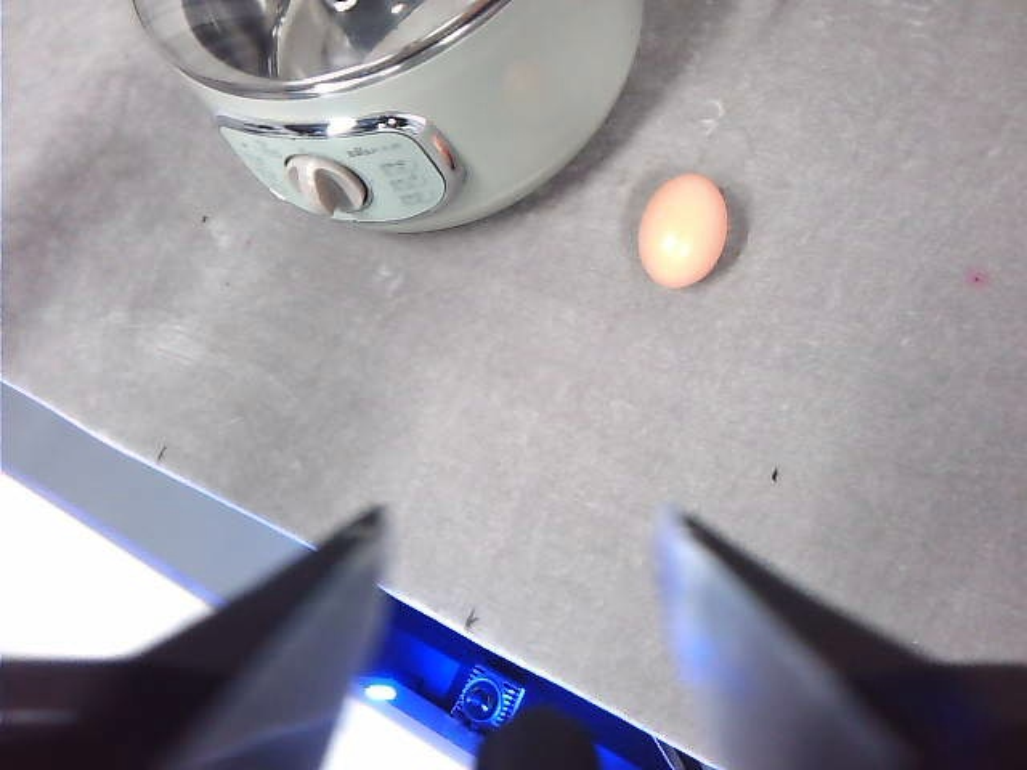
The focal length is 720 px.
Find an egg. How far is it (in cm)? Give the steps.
Pixel: (682, 230)
Endpoints: (683, 174), (683, 287)
Span in pixels = 287 - 174 = 113 px
Actual span ≈ 5.7 cm
Distance = focal length * actual span / span in pixels = 720 * 5.7 / 113 = 36.3 cm
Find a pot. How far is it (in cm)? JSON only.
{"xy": [514, 113], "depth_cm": 34.1}
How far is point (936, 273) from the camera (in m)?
0.349
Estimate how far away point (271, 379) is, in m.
0.433
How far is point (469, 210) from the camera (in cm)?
38.8
